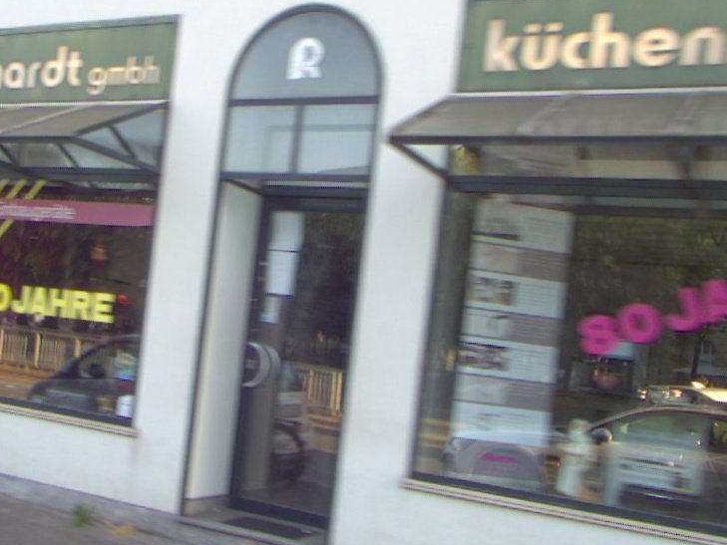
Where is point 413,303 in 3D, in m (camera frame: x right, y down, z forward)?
(0.28, 0.19, 6.11)

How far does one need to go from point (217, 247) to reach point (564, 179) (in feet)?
7.53

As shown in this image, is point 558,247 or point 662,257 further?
point 662,257

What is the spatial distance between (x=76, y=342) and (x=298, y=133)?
508 cm

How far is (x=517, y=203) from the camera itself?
20.6 ft

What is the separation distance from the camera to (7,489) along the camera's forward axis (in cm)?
709

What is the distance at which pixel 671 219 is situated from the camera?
8.29 metres

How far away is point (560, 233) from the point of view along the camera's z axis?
633cm

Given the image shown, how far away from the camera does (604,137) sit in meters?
4.80

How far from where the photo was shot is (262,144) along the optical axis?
720cm

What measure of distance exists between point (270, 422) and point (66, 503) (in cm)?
230

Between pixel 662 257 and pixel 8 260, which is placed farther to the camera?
pixel 662 257

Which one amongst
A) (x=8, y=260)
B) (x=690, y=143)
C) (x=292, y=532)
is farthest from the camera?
(x=8, y=260)

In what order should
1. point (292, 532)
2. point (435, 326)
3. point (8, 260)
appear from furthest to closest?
point (8, 260), point (292, 532), point (435, 326)

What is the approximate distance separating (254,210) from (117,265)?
4.64 meters

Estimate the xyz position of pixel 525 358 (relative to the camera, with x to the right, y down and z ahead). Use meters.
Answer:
(0.96, 0.51, 6.21)

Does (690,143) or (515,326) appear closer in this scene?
(690,143)

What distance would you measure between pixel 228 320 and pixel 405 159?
5.73 feet

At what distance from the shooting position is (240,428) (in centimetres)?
711

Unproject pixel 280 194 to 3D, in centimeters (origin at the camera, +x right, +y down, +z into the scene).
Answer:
(-62, -54, 719)

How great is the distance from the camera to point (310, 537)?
255 inches

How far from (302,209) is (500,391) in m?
1.97

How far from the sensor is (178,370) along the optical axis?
6678 millimetres
